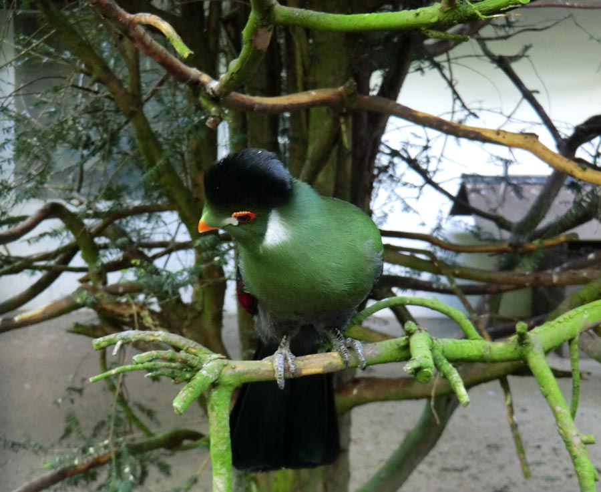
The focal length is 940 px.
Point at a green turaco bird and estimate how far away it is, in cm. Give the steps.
Location: (289, 298)
Opposite edges: (273, 154), (297, 466)
Apparent size = sqrt((297 - 273)**2 + (466 - 154)**2) = 313 px
True size ~ 28.0 cm
Distance from the camera = focal length * true size / apparent size = 940 * 28.0 / 313 = 84.1 cm
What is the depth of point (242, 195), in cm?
76.4
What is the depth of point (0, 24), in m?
1.043
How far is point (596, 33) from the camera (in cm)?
119.8
